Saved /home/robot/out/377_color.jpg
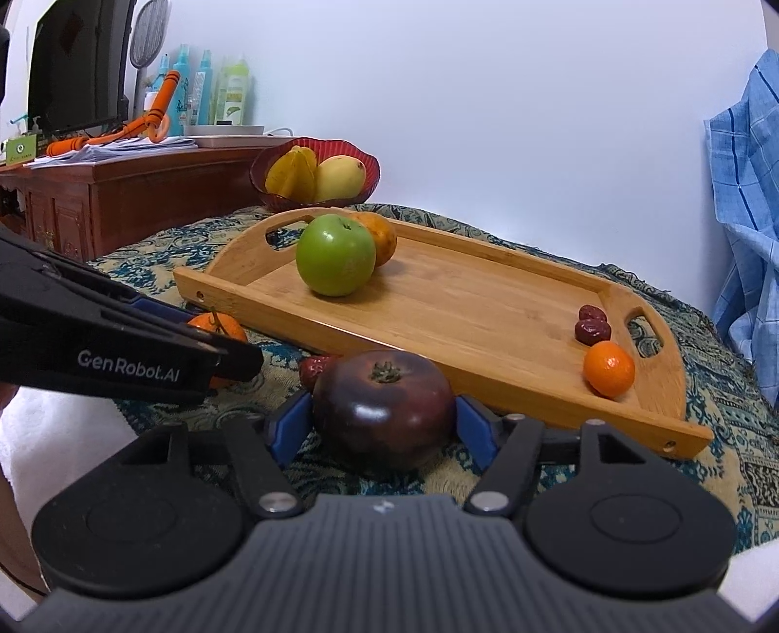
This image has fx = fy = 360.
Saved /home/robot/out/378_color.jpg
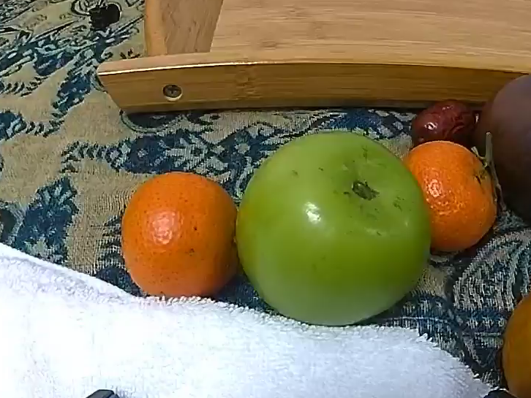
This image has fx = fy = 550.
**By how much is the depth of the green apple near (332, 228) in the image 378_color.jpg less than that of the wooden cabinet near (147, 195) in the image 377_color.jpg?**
28.7 centimeters

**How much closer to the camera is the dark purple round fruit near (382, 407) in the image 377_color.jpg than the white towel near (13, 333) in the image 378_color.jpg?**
2.7 centimeters

